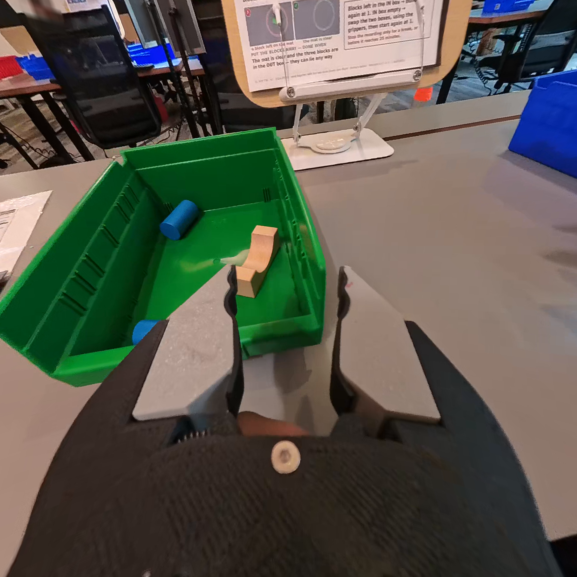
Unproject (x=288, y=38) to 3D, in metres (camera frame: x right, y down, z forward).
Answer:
(0.000, -0.345, 0.333)

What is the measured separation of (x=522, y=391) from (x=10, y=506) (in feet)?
1.271

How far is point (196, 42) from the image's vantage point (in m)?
1.209

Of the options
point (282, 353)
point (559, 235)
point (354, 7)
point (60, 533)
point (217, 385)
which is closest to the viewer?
point (60, 533)

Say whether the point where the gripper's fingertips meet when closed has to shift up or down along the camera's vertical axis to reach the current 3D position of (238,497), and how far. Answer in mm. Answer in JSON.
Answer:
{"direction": "down", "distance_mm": 53}

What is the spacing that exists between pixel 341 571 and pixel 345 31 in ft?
1.653

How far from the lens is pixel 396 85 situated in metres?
0.367

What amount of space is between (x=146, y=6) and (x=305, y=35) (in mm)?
1650

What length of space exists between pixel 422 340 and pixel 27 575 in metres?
0.102

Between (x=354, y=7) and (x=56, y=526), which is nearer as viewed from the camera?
(x=56, y=526)

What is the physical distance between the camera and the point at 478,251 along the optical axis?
0.953 feet

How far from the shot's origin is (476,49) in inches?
151.21

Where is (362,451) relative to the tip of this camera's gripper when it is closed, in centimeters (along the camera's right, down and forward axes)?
(1.6, 4.9, -10.2)

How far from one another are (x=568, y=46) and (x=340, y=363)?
3689 millimetres

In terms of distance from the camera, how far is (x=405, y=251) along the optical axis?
11.87 inches

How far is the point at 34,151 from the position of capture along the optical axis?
2.539 metres

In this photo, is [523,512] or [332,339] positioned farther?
[332,339]

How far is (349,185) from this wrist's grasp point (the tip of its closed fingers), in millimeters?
329

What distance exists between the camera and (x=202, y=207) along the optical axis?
1.287 feet

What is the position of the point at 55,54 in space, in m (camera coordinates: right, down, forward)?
(-1.362, -1.368, 1.415)

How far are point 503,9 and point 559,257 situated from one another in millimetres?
3159

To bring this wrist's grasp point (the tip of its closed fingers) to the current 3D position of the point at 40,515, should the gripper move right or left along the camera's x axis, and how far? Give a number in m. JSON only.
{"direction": "left", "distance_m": 0.046}

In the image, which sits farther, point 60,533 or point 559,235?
point 559,235

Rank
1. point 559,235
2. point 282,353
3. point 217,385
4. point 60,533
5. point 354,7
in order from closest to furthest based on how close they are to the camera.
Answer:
point 60,533, point 217,385, point 282,353, point 559,235, point 354,7

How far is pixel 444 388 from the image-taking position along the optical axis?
6.8 cm

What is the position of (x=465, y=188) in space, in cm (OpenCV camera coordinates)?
(27.7, -15.6, 37.9)

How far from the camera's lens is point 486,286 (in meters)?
0.257
